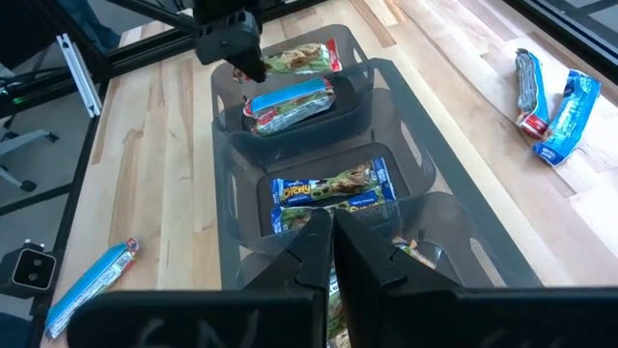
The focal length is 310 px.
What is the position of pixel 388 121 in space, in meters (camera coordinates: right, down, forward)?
(0.093, -0.058, 0.359)

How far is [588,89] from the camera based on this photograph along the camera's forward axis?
13.77 inches

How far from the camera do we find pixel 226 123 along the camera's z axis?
18.09 inches

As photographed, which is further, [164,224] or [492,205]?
[164,224]

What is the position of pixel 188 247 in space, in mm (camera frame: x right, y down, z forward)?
(-142, 91, 377)

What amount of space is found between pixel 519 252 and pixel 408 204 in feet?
0.404

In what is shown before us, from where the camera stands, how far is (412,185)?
0.338 metres

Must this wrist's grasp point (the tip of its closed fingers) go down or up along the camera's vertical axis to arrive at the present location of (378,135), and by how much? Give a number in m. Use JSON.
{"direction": "up", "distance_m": 0.064}

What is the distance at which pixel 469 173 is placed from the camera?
0.348m

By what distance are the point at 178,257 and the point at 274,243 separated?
0.163 meters

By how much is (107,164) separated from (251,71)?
307mm

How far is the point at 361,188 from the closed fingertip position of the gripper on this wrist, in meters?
0.238

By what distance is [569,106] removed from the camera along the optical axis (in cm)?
33.9

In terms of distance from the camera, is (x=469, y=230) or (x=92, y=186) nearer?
(x=469, y=230)

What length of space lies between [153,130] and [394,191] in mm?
402

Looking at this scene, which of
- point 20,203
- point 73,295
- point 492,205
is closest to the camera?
point 492,205

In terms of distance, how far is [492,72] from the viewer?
422 mm

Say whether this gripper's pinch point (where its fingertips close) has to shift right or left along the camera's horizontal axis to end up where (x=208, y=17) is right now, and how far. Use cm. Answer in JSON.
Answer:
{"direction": "left", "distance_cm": 10.4}

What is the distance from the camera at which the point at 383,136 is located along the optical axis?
38.8 cm

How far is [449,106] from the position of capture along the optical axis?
406 millimetres

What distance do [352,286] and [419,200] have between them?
212 millimetres

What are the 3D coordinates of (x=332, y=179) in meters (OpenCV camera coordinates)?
(0.028, 0.008, 0.346)

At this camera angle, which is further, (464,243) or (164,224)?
(164,224)

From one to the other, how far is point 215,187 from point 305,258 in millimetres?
367

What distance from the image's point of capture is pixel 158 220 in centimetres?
41.1

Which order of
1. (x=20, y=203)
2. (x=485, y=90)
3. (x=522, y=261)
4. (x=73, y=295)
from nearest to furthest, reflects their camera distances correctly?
(x=522, y=261) → (x=73, y=295) → (x=485, y=90) → (x=20, y=203)

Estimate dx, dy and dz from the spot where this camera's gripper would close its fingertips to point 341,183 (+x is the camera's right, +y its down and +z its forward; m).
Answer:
(0.026, -0.007, 0.234)
